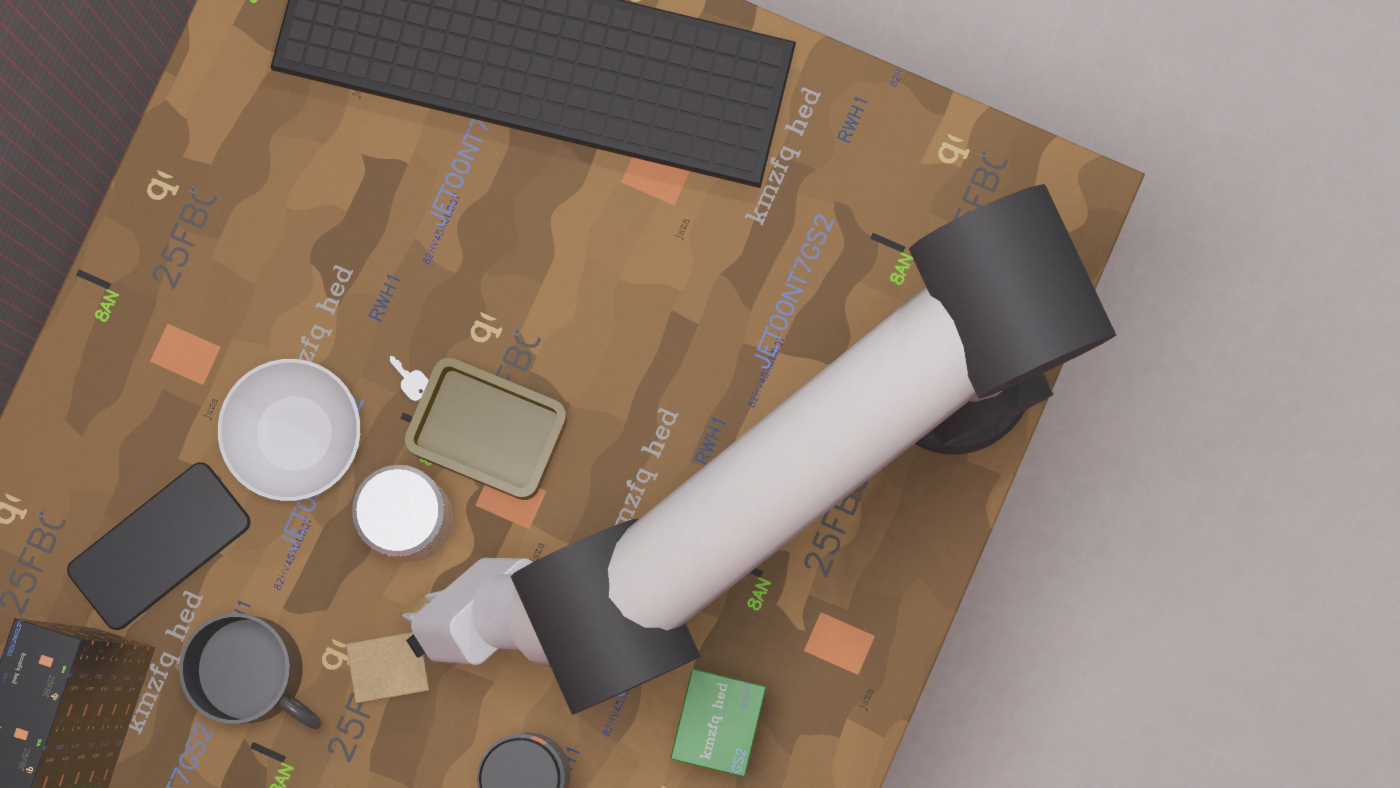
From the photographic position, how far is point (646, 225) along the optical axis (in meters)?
2.427

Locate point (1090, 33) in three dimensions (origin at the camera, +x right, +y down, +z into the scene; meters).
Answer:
(0.451, -0.416, 3.259)

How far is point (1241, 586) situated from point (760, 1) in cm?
86.5

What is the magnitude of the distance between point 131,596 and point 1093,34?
140.9 cm

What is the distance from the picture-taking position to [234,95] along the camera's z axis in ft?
7.994

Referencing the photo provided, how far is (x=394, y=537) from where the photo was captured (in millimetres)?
2286

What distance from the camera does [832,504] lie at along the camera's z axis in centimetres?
193.3

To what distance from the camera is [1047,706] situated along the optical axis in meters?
3.175

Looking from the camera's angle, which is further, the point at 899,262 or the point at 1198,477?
the point at 1198,477

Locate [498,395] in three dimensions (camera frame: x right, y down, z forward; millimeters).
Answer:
(-172, 1, 2407)

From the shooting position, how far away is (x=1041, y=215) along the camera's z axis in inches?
71.93

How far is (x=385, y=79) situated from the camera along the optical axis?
2422mm

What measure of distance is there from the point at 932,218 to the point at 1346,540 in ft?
3.238

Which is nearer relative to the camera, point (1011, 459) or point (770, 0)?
point (1011, 459)

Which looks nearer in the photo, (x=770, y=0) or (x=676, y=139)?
(x=676, y=139)

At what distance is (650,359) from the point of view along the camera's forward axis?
2414mm

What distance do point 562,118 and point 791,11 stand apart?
890mm
